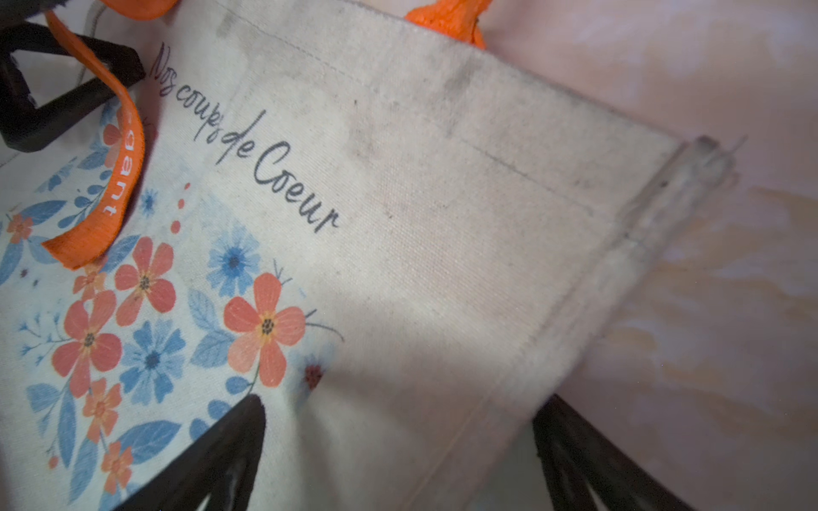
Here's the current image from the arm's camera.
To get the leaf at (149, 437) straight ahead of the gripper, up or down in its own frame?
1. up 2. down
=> 2
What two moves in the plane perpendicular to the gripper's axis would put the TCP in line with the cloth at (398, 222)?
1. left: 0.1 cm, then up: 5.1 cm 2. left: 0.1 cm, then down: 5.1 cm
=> 1
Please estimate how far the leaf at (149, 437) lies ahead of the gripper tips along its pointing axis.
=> 1.5 cm.
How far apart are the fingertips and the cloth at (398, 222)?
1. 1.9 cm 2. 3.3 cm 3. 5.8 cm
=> 3
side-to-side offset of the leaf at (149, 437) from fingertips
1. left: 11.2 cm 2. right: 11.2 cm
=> 1
